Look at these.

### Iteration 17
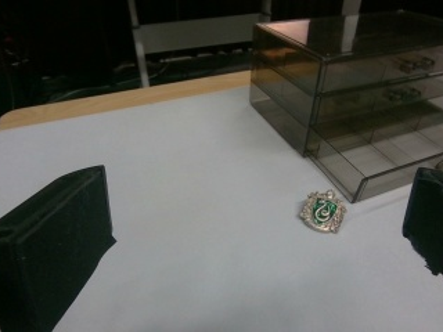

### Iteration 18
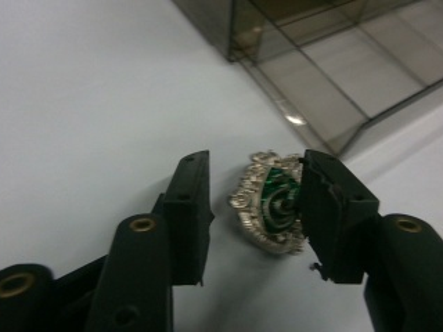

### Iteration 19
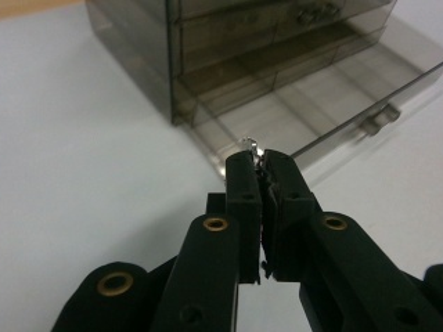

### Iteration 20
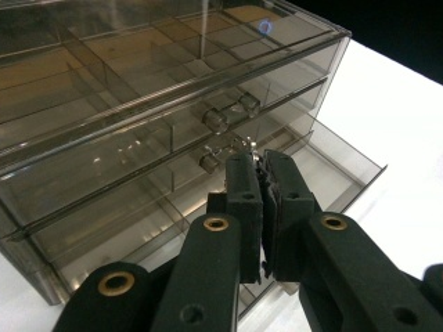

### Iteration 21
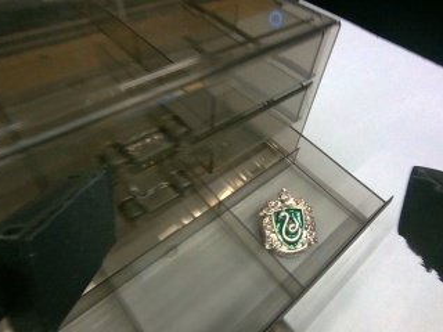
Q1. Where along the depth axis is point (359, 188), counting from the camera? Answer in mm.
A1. Approx. 183 millimeters

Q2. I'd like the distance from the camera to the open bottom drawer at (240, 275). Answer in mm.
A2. Approx. 167 millimeters

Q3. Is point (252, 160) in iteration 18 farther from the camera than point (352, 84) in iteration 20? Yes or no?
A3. No

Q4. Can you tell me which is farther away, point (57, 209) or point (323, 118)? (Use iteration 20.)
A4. Point (323, 118)

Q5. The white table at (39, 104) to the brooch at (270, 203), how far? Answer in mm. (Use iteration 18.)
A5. Approx. 113 millimeters

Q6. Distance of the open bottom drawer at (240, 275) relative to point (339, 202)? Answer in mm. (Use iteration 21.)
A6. Approx. 87 millimeters

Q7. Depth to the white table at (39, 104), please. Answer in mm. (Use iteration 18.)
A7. Approx. 138 millimeters

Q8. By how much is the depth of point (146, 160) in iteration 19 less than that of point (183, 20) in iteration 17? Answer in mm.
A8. 1506 millimeters

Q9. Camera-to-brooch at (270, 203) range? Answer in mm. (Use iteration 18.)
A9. Approx. 108 millimeters

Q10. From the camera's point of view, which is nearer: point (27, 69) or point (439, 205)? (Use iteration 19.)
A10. Point (439, 205)

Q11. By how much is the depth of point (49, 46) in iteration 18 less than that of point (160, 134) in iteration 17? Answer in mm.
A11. 198 millimeters

